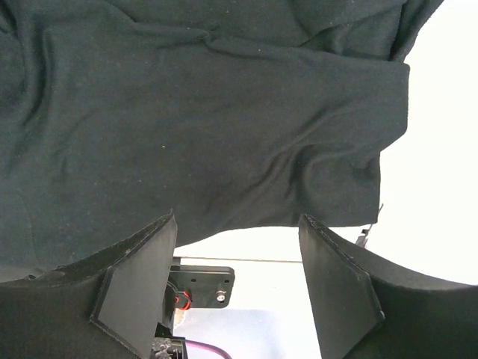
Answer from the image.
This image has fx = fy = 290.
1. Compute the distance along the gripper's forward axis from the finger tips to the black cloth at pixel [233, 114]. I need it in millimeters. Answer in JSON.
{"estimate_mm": 108}
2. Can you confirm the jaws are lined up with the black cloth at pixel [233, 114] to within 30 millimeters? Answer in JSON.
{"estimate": true}
